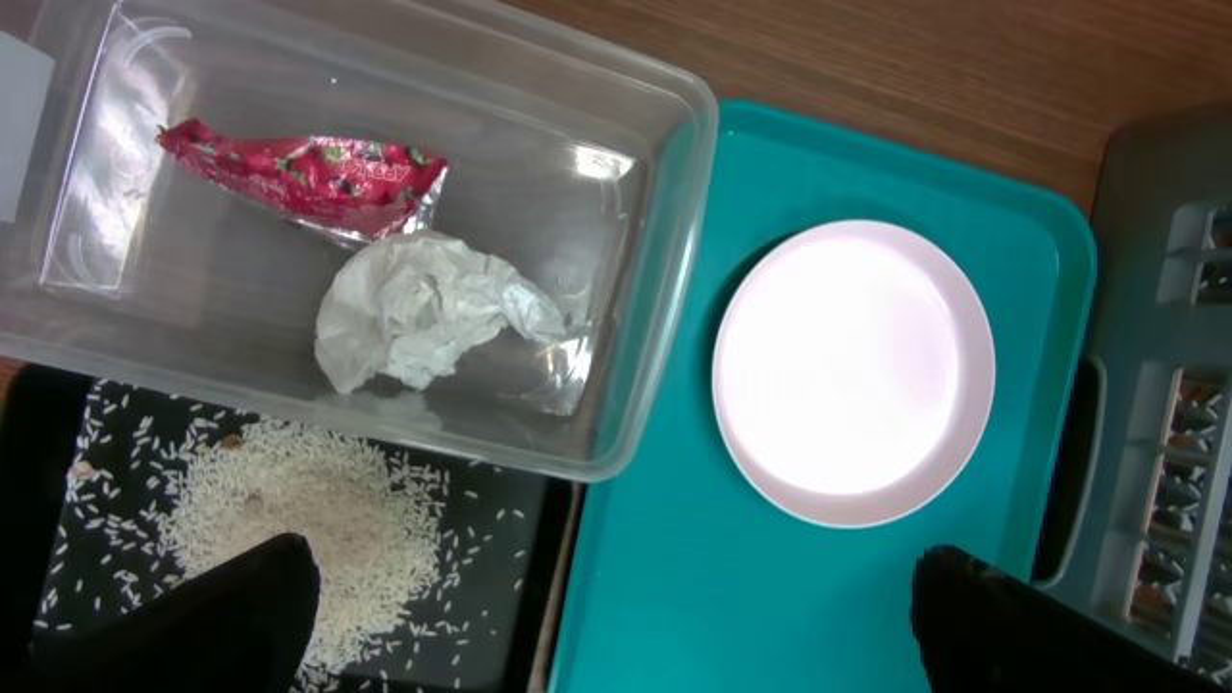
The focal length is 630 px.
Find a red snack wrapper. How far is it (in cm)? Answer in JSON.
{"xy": [353, 185], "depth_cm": 32.6}
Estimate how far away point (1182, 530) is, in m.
0.338
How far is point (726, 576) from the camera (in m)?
0.390
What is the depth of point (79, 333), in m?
0.302
